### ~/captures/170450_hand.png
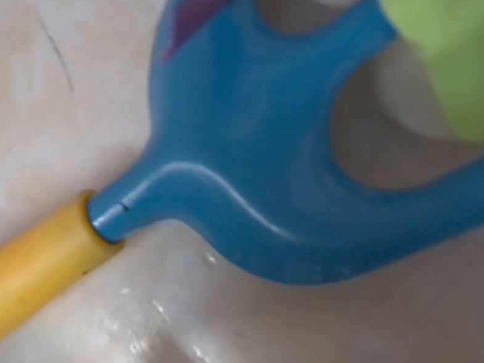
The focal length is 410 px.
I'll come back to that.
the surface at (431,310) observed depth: 10 cm
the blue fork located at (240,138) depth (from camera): 9 cm
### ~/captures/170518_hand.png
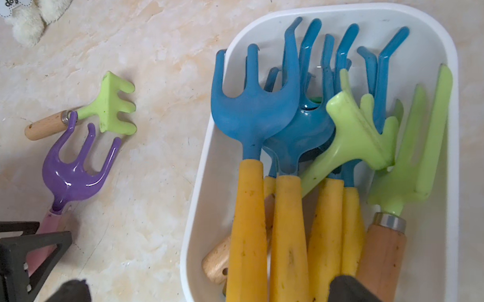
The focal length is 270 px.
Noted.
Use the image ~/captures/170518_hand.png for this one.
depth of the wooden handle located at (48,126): 32 cm
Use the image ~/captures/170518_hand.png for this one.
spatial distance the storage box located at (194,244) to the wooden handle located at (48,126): 27 cm
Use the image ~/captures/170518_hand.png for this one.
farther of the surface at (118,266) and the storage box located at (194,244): The surface at (118,266)
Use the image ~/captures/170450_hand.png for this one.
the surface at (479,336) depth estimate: 9 cm
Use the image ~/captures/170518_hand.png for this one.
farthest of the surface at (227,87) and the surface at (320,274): The surface at (227,87)
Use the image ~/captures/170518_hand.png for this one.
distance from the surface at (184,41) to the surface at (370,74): 22 cm
